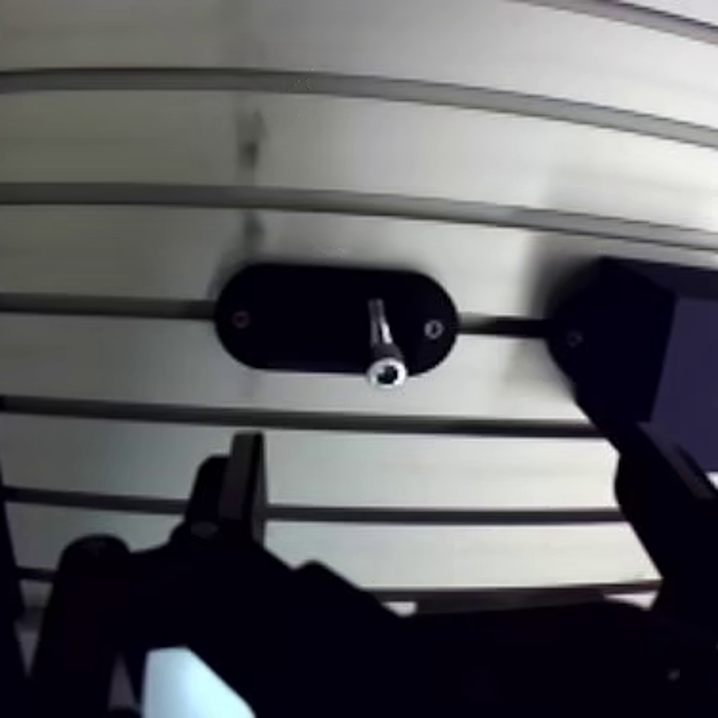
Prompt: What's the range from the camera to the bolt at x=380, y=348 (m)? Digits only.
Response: 0.275

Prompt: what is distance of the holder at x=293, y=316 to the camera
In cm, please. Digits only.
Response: 30.6

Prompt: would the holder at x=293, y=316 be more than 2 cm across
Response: Yes.

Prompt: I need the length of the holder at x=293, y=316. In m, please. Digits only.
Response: 0.107

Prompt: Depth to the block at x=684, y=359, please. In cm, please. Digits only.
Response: 25.8

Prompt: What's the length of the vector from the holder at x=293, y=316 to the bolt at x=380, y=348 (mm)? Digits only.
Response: 48

